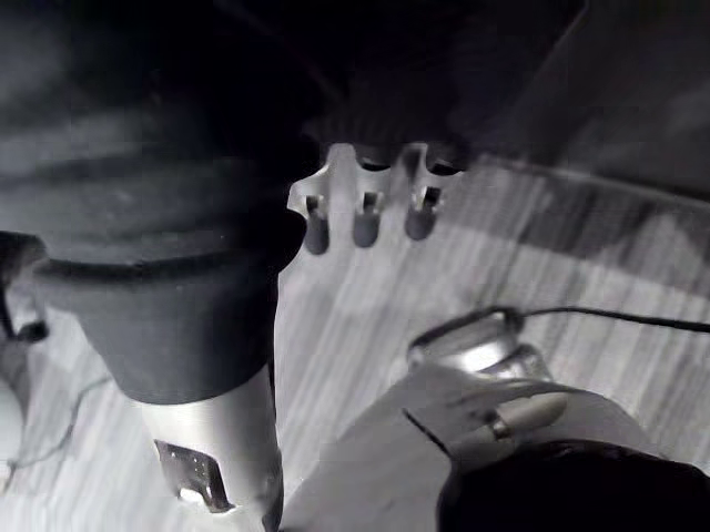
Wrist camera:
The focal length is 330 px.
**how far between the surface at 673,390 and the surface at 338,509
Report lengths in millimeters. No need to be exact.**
595

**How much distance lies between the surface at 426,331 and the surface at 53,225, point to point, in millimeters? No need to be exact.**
588

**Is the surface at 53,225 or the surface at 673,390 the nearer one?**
surface at 53,225

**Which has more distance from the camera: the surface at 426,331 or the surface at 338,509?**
surface at 426,331

